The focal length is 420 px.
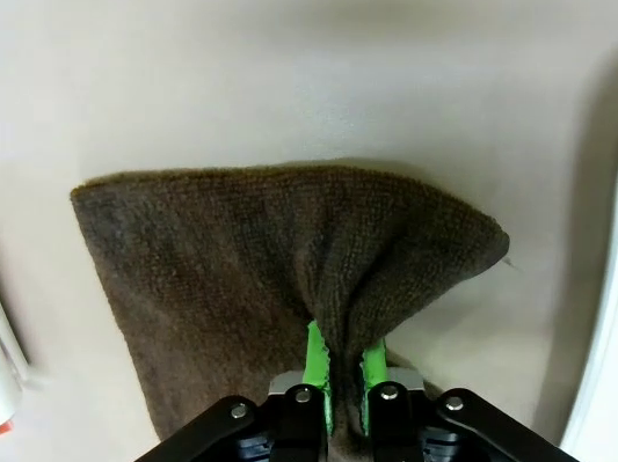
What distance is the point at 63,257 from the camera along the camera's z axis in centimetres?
17.5

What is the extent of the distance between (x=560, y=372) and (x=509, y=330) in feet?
0.123

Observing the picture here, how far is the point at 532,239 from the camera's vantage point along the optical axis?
0.451ft

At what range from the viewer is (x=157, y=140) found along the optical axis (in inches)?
5.81

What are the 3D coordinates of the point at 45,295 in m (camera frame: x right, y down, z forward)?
(-0.135, 0.033, 0.187)

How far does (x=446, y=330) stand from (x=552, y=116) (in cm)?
8.9

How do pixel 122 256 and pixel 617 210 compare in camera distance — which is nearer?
pixel 617 210

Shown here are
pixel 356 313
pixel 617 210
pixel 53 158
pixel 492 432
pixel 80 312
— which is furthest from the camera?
pixel 80 312

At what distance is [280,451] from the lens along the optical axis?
0.084m

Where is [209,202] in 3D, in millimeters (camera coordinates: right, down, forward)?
(-35, -10, 145)

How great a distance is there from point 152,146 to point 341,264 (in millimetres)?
82

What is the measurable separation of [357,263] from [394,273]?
12 mm

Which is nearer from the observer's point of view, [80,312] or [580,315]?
[580,315]

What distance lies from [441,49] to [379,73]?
22 mm

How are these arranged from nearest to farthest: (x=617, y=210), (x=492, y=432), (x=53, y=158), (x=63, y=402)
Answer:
(x=492, y=432) → (x=617, y=210) → (x=53, y=158) → (x=63, y=402)

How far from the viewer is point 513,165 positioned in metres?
0.130

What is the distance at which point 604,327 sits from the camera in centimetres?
11.4

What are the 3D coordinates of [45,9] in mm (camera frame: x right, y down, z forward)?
(-111, -91, 135)

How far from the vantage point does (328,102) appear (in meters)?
0.134

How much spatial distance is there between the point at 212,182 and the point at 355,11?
0.075 metres

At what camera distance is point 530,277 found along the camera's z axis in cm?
14.3

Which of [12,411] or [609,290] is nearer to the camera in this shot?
[609,290]

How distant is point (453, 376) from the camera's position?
16.3cm
